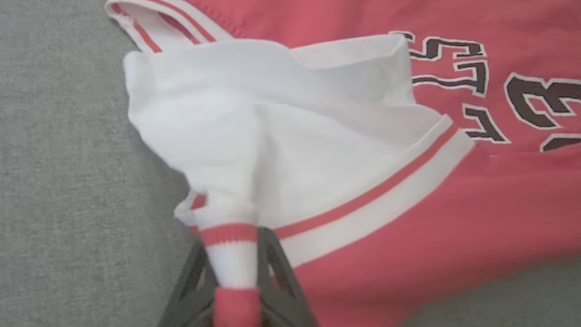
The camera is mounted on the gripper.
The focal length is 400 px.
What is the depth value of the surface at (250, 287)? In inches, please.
3.1 in
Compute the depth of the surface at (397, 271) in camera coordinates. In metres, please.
0.133 m
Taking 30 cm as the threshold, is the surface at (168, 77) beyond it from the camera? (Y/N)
N
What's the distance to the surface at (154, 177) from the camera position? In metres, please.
0.145 m
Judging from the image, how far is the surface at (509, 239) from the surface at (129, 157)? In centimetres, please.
14.4 cm
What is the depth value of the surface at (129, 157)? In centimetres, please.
14.5 cm
